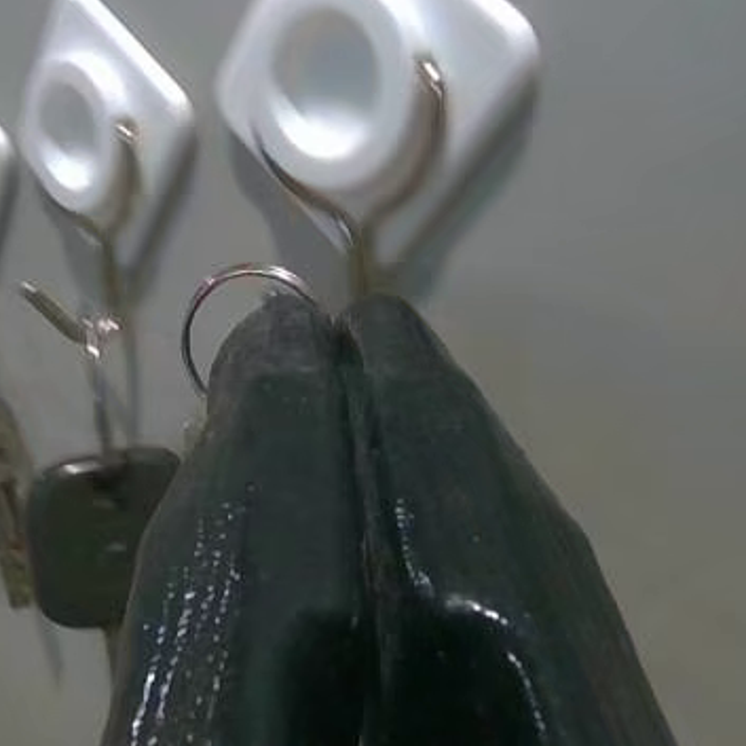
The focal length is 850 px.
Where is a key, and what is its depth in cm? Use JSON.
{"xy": [96, 501], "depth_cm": 15.8}
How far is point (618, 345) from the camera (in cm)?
10.3
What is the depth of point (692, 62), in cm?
9.1
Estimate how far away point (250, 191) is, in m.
0.140
